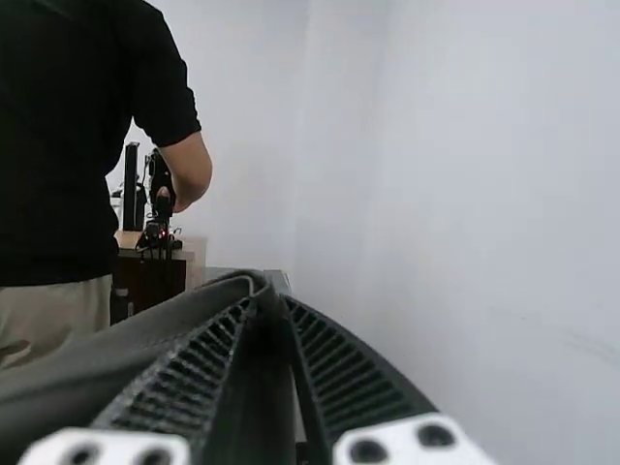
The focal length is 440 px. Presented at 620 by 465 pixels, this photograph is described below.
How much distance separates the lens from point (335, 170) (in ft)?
3.574

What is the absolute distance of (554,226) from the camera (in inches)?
18.41

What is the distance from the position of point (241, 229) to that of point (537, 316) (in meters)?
0.911

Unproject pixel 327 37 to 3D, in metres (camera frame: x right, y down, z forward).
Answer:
(0.057, -0.468, 1.089)

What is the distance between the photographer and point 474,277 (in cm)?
60.9

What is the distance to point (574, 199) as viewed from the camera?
44.2 cm

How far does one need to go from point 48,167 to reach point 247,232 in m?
0.744

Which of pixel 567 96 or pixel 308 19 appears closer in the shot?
pixel 567 96

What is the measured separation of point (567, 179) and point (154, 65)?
53.3 centimetres

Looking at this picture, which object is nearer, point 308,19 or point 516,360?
point 516,360

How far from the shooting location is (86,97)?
574 millimetres

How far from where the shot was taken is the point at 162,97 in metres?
0.630

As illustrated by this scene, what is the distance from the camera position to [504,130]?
0.550 meters

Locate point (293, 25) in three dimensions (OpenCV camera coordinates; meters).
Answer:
(-0.030, -0.527, 1.157)

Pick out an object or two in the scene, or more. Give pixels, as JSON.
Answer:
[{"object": "shirt", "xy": [127, 350]}]

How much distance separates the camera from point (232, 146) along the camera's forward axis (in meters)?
1.250

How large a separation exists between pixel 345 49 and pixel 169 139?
55.1cm

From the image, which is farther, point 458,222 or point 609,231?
point 458,222
